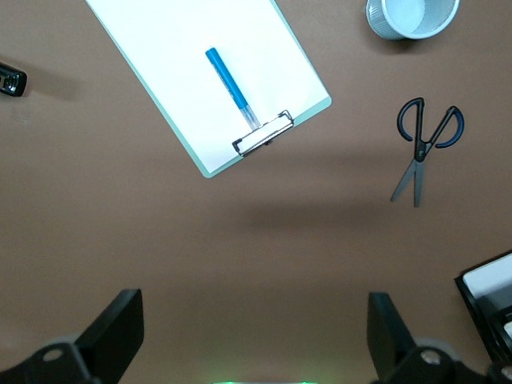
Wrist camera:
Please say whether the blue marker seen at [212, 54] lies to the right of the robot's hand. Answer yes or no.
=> No
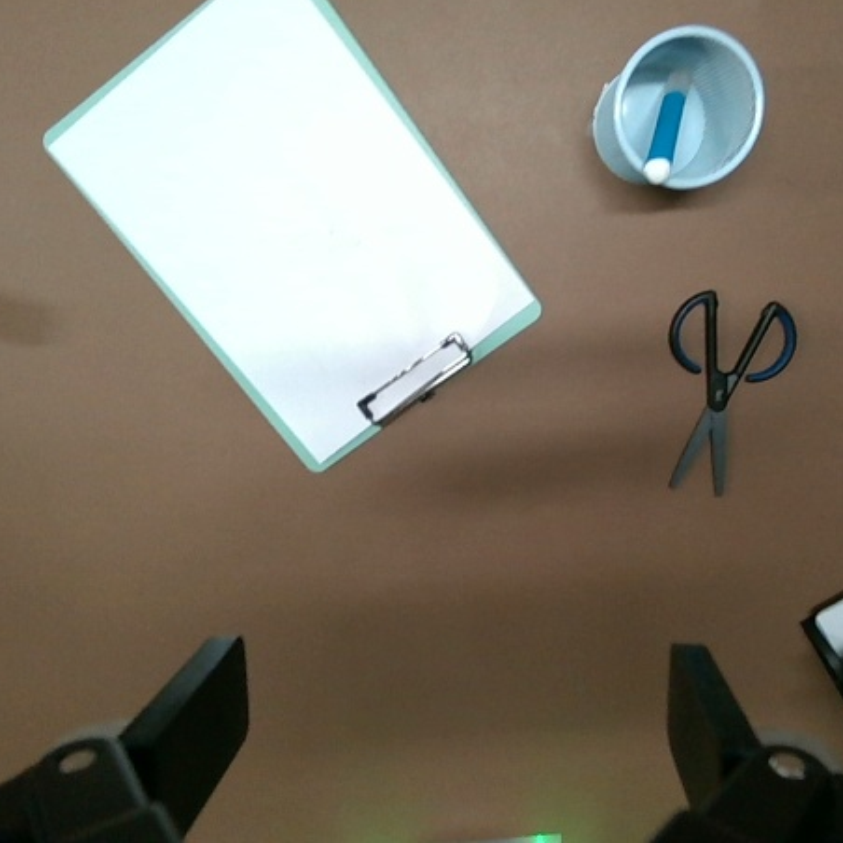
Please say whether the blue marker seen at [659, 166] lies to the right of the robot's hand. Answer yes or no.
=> Yes
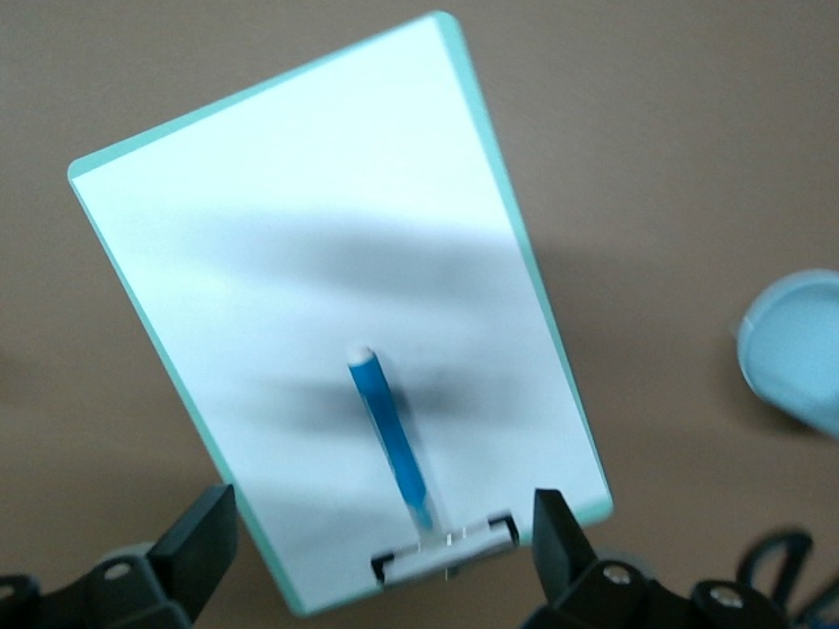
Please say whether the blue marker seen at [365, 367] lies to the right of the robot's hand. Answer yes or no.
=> No
